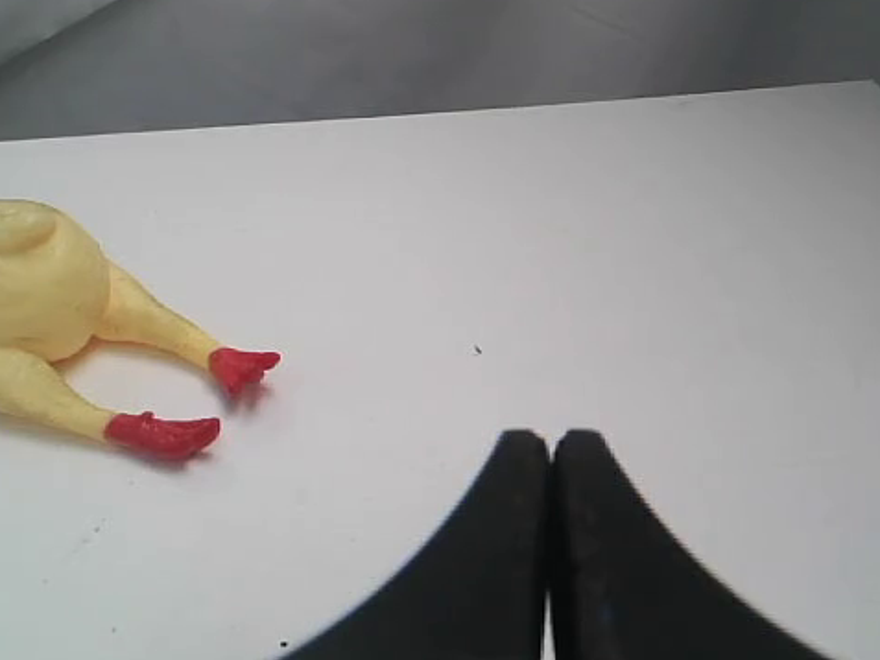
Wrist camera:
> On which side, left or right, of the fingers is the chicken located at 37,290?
left
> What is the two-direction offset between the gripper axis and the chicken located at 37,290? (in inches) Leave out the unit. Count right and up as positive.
[-8.6, -2.7]
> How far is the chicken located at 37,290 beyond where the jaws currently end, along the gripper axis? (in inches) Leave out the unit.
11.0
